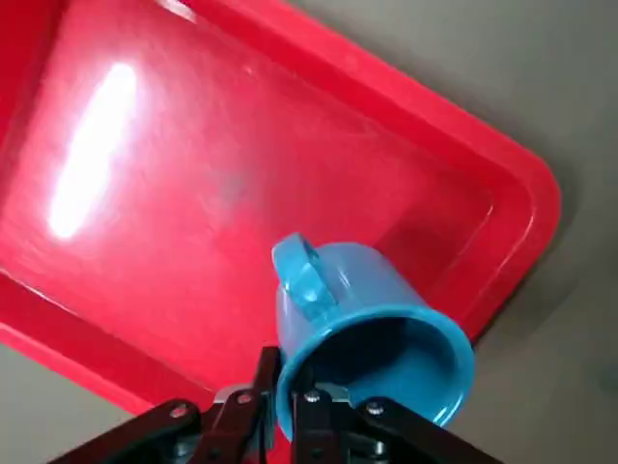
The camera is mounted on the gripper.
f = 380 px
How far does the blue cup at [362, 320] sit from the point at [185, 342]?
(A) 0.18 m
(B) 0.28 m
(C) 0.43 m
(A)
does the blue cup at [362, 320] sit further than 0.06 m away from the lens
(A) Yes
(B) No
(A)
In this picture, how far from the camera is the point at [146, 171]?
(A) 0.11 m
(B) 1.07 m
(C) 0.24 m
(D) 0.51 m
(C)
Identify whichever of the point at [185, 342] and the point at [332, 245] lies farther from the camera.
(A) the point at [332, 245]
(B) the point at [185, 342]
(B)
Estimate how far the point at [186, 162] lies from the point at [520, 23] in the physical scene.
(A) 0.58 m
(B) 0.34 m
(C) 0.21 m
(C)
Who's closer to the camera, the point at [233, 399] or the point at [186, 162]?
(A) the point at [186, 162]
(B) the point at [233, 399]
(B)
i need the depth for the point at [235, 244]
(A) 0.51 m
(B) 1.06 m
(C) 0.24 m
(C)
